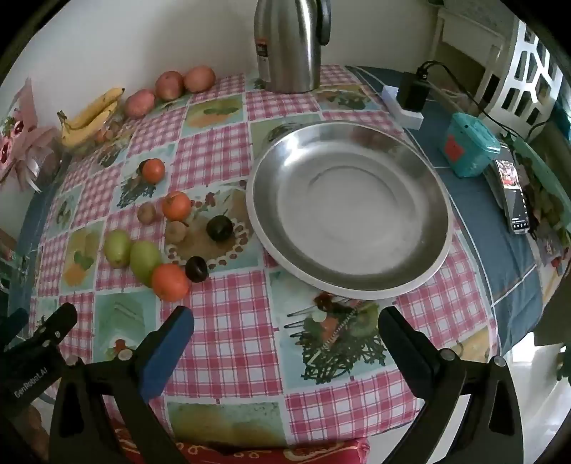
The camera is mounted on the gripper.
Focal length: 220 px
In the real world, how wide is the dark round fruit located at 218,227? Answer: 2.8 cm.
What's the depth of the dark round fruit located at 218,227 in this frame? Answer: 21.7 cm.
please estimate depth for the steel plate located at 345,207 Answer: 24.2 cm.
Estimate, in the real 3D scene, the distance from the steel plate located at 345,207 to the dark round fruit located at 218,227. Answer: 14.2 cm.
